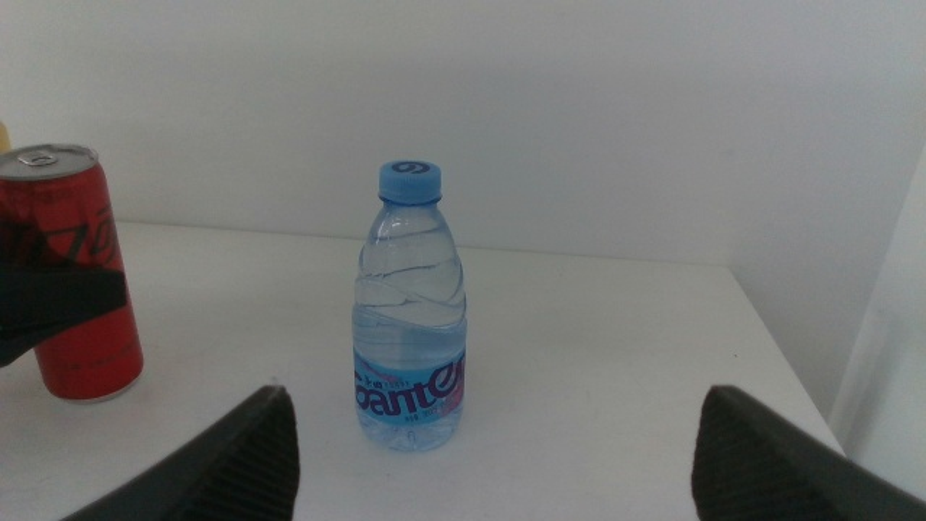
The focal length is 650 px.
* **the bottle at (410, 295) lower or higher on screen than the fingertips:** Higher.
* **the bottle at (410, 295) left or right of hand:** Left.
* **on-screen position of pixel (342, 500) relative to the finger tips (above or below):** Below.
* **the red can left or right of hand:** Left.
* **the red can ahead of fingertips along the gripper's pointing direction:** 22.7 cm.
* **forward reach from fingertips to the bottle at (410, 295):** 20.7 cm.
